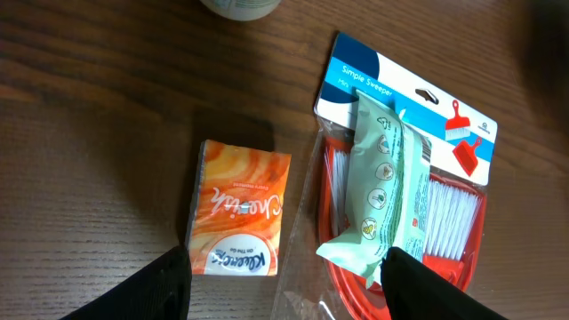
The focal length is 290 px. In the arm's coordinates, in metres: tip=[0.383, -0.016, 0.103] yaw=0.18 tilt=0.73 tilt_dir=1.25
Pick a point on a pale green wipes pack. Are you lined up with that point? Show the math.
Pale green wipes pack: at (382, 178)
Where the gripper would land if lowered straight down: (234, 240)
Error right in the image ≈ 0.089 m
Error up in the image ≈ 0.038 m
Image right, in the arm's axes = (cos(yaw), sin(yaw)) = (cos(0.18), sin(0.18)) = (0.984, 0.179)
Image up, in the arm's axes = (-sin(yaw), cos(yaw)) = (-0.179, 0.984)
Move = error right * image right + error up * image up = 0.089 * (0.984, 0.179) + 0.038 * (-0.179, 0.984) = (0.081, 0.053) m
New position = tip + move = (0.383, -0.016) + (0.081, 0.053) = (0.464, 0.037) m
Distance to move = sqrt(0.081^2 + 0.053^2) = 0.097 m
Lined up (within 0.02 m)? 0.097 >= 0.02, so no
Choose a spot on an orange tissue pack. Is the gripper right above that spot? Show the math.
Orange tissue pack: at (238, 209)
Where the gripper would land if lowered straight down: (234, 240)
Error right in the image ≈ 0.001 m
Error up in the image ≈ 0.017 m
Image right, in the arm's axes = (cos(yaw), sin(yaw)) = (cos(0.18), sin(0.18)) = (0.984, 0.179)
Image up, in the arm's axes = (-sin(yaw), cos(yaw)) = (-0.179, 0.984)
Move = error right * image right + error up * image up = 0.001 * (0.984, 0.179) + 0.017 * (-0.179, 0.984) = (-0.002, 0.017) m
New position = tip + move = (0.383, -0.016) + (-0.002, 0.017) = (0.381, 0.001) m
Distance to move = sqrt((-0.002)^2 + 0.017^2) = 0.017 m
Lined up (within 0.02 m)? 0.017 < 0.02, so yes
